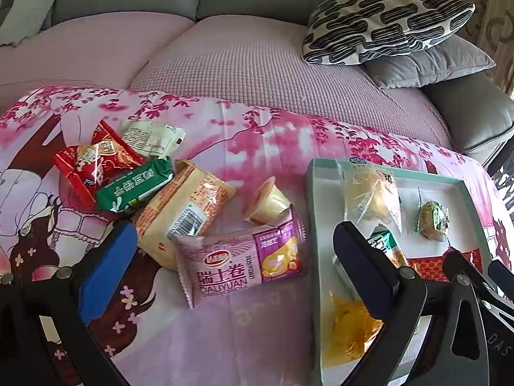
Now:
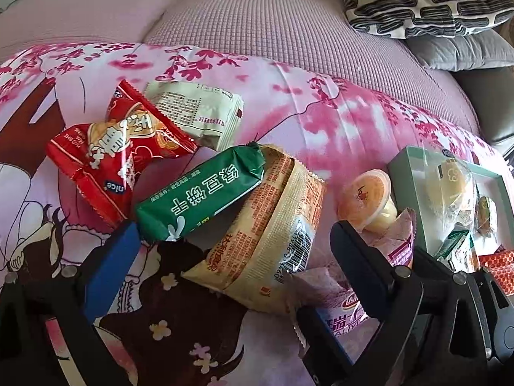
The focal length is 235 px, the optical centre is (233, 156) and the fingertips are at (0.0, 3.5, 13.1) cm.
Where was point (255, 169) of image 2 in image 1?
[163, 171]
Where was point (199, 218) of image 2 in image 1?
[129, 198]
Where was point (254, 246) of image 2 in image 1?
[156, 216]
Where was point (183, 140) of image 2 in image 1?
[135, 158]
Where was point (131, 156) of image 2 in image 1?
[101, 165]
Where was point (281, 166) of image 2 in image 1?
[185, 172]
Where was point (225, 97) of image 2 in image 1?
[168, 130]
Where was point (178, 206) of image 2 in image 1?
[118, 191]
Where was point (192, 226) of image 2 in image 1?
[126, 203]
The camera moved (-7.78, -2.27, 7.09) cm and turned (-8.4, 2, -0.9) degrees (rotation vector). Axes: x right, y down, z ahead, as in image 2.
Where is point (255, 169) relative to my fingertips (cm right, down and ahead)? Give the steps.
In image 1: (163, 171)
Lens distortion: small
Without the rotation = (163, 171) rotated by (8.4, -2, 0.9) degrees = (154, 135)
Parallax in x = 154 − 255 = -101 px
Pixels from centre = 154 − 233 = -79 px
Depth = (focal length × move right − pixels from centre × move ahead) / parallax = (235 × (-7.78) − (-79) × 7.09) / (-101) = (-1828.3 − (-560.11)) / (-101) = -1268.19 / (-101) = 12.6 cm
Right of the camera = (x − centre x) × depth / focal length = (255 − 233) × 12.6 / 235 = 1.2 cm
Down from the camera = (y − centre y) × depth / focal length = (169 − 156) × 12.6 / 235 = 0.7 cm
From the fingertips = (right, down, depth) − fingertips = (1.2, 0.7, 12.6) − (0.0, 3.5, 13.1) = (1.2, -2.8, -0.5) cm
If I closed now, would that point be between the fingertips? no
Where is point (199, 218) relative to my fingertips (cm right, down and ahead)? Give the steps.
In image 1: (129, 198)
Lens distortion: too large to triangulate
Depth ≈ 11.3 cm
Right of the camera = (x − centre x) × depth / focal length = (199 − 233) × 11.3 / 235 = -1.6 cm
Down from the camera = (y − centre y) × depth / focal length = (218 − 156) × 11.3 / 235 = 3.0 cm
From the fingertips = (right, down, depth) − fingertips = (-1.6, 3.0, 11.3) − (0.0, 3.5, 13.1) = (-1.6, -0.5, -1.8) cm
If I closed now, would that point be between the fingertips? yes
